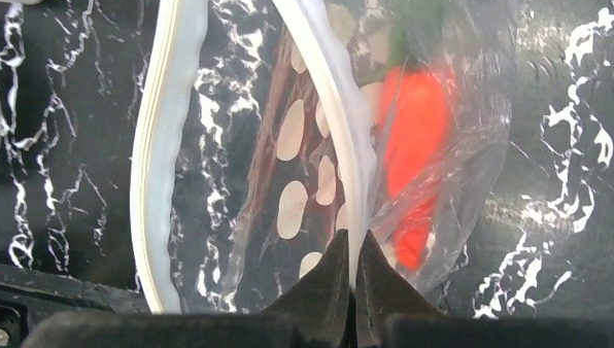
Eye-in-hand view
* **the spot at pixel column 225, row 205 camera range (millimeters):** 400
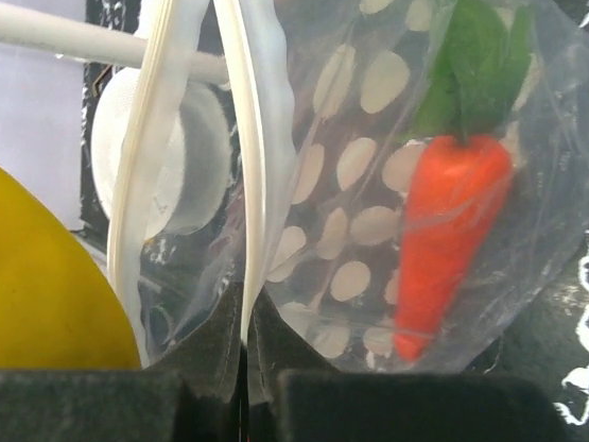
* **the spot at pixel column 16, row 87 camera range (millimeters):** 666
